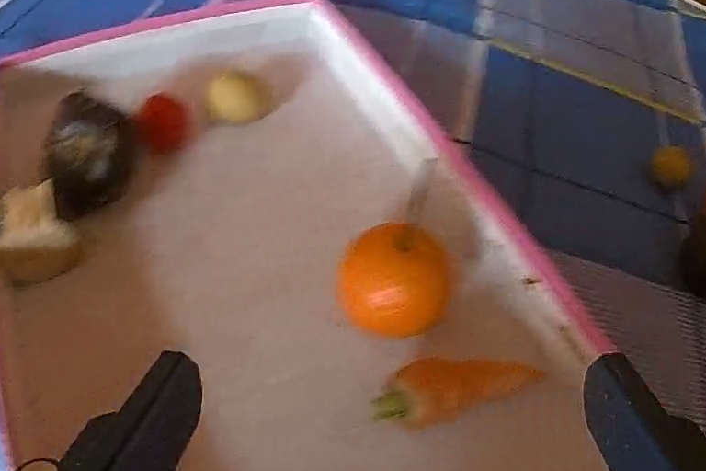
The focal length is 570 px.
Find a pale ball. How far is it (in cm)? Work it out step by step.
Position in the image: (236, 97)
Opposite edges: (204, 97), (273, 97)
Apparent size = 273 - 204 = 69 px
Physical size ≈ 3.3 cm
Distance from the camera = focal length × physical size / apparent size = 570 × 3.3 / 69 = 27.3 cm
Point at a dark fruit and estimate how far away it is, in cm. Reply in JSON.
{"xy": [89, 156], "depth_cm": 20.4}
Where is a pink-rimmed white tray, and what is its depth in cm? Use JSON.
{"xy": [397, 103], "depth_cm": 25.6}
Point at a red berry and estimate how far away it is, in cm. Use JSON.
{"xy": [163, 120], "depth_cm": 23.5}
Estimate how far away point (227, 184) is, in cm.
23.8
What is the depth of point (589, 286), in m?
0.239
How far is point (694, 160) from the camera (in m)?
0.325
